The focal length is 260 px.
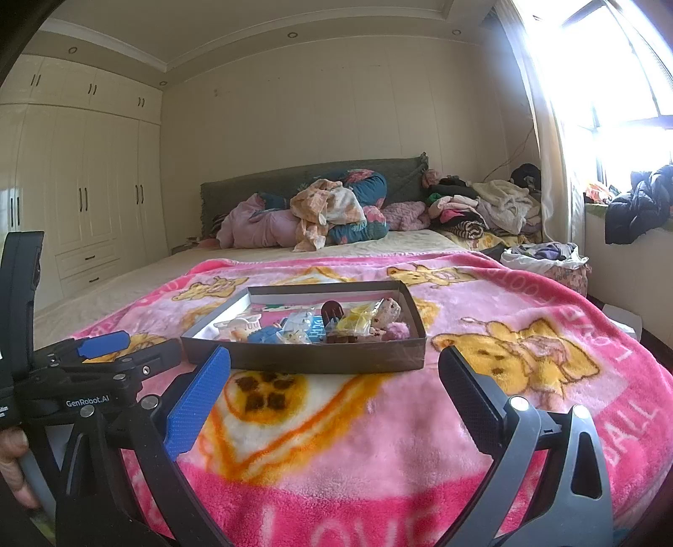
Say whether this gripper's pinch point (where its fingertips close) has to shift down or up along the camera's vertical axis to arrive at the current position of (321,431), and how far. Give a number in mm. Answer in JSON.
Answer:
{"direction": "down", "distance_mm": 96}

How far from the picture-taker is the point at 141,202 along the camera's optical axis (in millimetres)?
2176

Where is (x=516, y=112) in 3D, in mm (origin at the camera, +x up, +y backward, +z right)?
(1462, -1510, 1626)

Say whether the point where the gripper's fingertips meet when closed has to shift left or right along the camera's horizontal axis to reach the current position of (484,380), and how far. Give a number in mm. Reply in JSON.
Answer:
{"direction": "right", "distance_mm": 55}

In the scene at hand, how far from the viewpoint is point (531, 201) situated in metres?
1.39

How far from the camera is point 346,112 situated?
6.972 ft

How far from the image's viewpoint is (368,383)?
0.25 meters

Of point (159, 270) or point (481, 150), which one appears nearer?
point (159, 270)

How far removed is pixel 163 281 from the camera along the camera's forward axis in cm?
90.6

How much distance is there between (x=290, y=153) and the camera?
227.8 centimetres

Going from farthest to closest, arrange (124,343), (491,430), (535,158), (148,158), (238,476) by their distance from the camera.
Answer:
(148,158)
(535,158)
(124,343)
(238,476)
(491,430)

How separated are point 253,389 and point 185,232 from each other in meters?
2.90

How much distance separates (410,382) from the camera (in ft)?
0.77

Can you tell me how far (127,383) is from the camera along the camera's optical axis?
0.09 m

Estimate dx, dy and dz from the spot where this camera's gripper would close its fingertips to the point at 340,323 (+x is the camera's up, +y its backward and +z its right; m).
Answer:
(-0.021, -0.184, 0.006)

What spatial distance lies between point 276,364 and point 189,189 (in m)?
2.88

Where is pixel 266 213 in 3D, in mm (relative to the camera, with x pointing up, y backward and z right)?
(377, -1489, -408)

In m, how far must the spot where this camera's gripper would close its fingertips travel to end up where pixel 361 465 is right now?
0.11

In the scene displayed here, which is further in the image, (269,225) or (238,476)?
(269,225)

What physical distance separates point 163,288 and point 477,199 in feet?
6.29

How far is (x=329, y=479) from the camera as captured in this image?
0.14m

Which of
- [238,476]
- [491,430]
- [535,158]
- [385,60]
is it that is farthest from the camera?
[385,60]

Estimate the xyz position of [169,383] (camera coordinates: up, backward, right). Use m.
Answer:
(-0.129, -0.244, -0.198)

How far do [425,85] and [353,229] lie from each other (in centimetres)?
193.9

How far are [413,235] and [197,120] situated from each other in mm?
2660

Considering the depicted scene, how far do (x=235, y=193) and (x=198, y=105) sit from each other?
1353 millimetres

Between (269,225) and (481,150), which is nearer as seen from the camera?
(269,225)
